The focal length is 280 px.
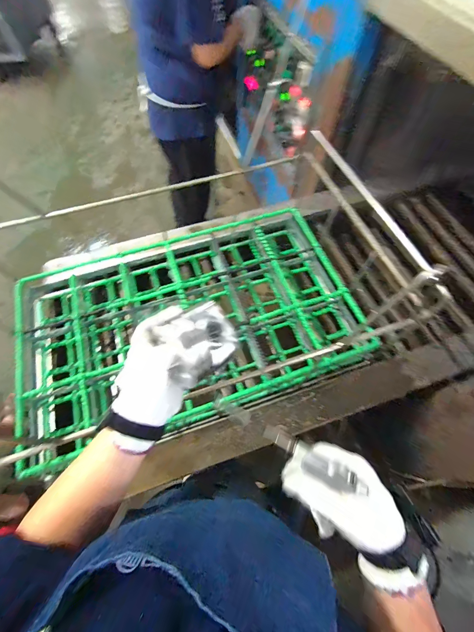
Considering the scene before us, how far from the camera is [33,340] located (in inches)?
27.93

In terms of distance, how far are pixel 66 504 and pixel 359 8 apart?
102.9 cm

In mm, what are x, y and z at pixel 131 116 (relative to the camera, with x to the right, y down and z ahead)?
(-853, -1619, 2282)

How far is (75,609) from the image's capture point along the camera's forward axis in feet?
0.633

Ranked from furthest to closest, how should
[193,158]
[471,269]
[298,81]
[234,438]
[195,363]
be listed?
[193,158] → [471,269] → [298,81] → [234,438] → [195,363]

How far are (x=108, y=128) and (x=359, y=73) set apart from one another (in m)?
2.248

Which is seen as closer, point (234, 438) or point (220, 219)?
point (234, 438)

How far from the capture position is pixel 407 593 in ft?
0.886

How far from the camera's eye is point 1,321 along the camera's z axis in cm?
102.3

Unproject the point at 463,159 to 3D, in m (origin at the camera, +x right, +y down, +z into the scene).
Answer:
(0.743, -0.513, 0.925)

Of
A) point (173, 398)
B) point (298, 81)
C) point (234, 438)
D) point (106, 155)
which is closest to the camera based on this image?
point (173, 398)

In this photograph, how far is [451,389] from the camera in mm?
676

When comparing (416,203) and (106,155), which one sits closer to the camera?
(416,203)

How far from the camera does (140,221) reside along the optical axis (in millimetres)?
1860

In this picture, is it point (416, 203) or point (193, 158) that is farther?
point (193, 158)

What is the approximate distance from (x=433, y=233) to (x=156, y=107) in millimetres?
1113

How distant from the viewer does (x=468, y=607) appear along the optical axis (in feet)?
1.860

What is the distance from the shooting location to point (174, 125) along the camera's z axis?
1.075m

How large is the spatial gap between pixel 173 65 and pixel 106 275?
0.758 metres

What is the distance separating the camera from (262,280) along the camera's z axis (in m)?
0.840

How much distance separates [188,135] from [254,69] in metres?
0.380

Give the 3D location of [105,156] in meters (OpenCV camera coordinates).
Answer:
(-1.042, -1.262, 2.227)

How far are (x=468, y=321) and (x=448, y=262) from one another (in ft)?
0.971
